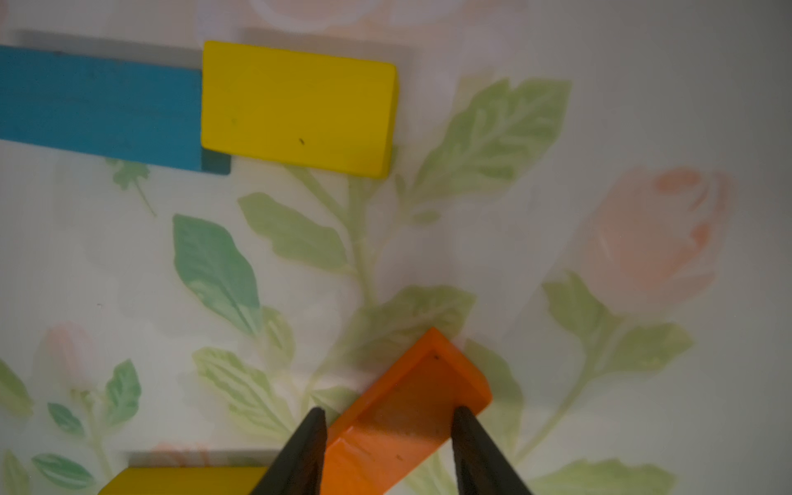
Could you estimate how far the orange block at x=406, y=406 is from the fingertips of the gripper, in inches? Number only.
0.2
